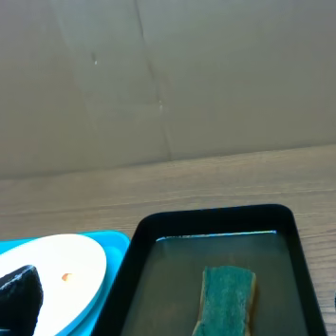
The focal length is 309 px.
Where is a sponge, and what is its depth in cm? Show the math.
Position in the image: (227, 298)
Edges: (201, 302), (251, 307)
Apparent size = √((251 − 201)² + (307 − 302)²) = 50 px
True size ≈ 4.4 cm
Depth = focal length × true size / apparent size = 309 × 4.4 / 50 = 27.2 cm
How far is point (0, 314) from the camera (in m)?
0.08
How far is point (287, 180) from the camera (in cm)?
49.8
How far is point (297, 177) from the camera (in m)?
0.50
